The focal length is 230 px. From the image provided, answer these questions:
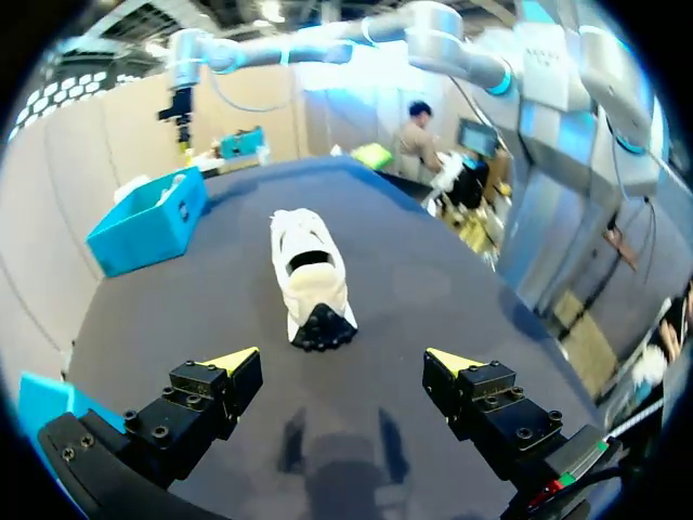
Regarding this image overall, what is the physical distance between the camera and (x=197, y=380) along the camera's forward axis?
6.0 cm

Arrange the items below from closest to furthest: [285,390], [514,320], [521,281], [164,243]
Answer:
[285,390] < [514,320] < [164,243] < [521,281]

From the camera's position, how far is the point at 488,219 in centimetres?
189.8

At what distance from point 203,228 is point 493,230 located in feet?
7.287

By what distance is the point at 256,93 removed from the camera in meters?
1.689

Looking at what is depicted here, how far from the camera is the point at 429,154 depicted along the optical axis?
1634 millimetres

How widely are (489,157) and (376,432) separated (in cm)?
265.4

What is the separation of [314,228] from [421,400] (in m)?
0.280

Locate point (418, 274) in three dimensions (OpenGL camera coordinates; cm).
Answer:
(13.4, -1.7, -40.0)

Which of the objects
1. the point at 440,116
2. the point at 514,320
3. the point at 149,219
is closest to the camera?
the point at 514,320

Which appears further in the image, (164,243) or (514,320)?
(164,243)

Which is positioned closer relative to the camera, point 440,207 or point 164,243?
point 164,243

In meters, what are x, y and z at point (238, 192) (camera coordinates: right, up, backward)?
(-0.378, 0.262, -0.731)

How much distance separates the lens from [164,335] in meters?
0.283

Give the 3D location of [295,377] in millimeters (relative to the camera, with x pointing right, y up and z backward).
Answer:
(-61, -139, -257)

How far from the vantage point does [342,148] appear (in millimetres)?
2098

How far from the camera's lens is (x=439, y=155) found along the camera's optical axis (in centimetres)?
201.1

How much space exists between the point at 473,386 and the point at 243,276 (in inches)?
16.11

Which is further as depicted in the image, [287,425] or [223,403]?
[287,425]

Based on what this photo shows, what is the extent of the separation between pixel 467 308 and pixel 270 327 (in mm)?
313

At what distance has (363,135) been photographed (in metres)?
2.053

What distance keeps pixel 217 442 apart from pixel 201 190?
743mm

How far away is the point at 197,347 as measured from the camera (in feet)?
0.907
